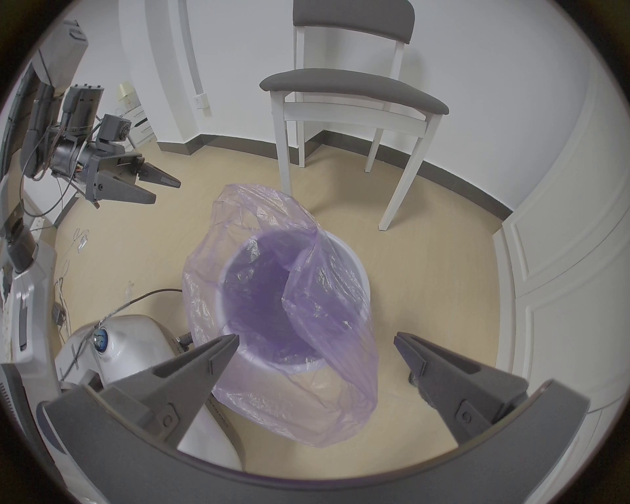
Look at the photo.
> In terms of distance from the camera, by what margin does pixel column 316, row 155 exceed pixel column 366, row 220 in meters? Round it.
About 0.23 m
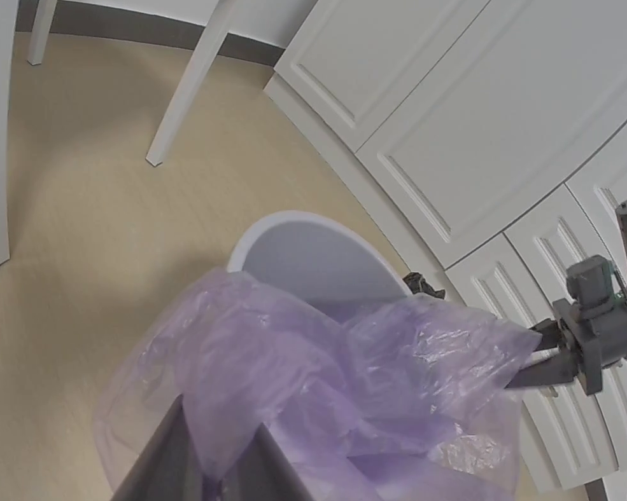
> In terms of distance from the camera, by what margin does pixel column 72, row 42 exceed pixel column 93, row 350 in meters? Round it.
About 0.26 m
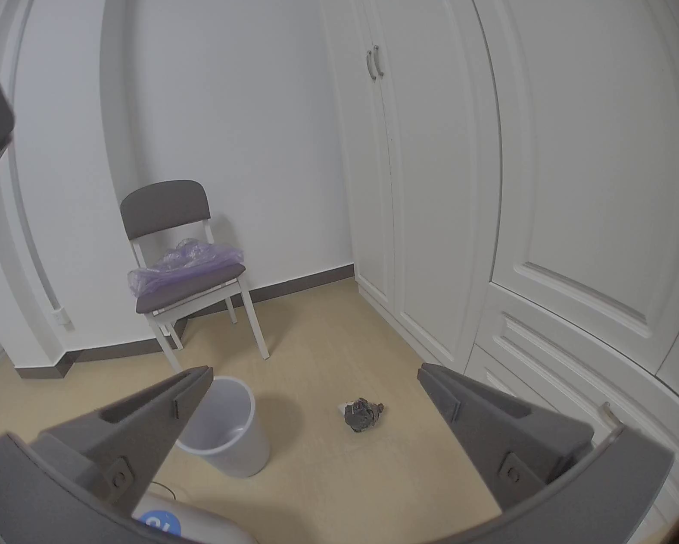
> In terms of distance from the camera, by what margin does pixel column 237, row 240 exceed pixel column 363, row 130 in meters? Round it.
About 0.39 m
